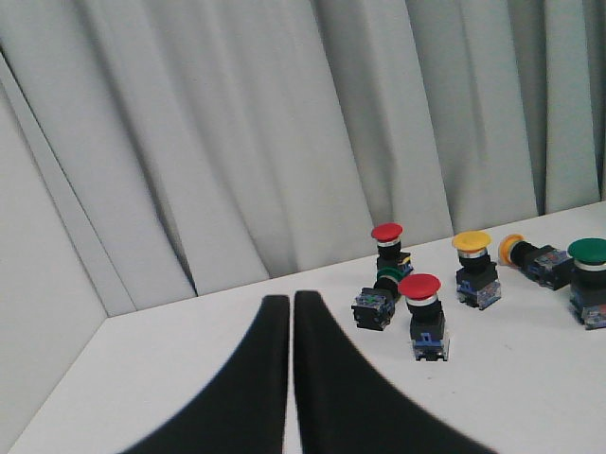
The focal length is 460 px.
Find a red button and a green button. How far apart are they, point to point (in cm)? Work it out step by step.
Red button: pixel (415, 286), depth ~ 43.5 cm
Green button: pixel (588, 250), depth ~ 41.3 cm
Offset across the image ~ 15.1 cm
Depth offset = 43.5 - 41.3 = 2.2 cm
Total distance = sqrt(offset across the image**2 + depth offset**2) = sqrt(15.1**2 + 2.2**2) = 15.3 cm
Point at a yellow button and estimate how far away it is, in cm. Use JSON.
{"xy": [474, 240], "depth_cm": 48.5}
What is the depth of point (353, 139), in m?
0.637
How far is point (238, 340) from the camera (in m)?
0.572
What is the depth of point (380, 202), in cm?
67.5
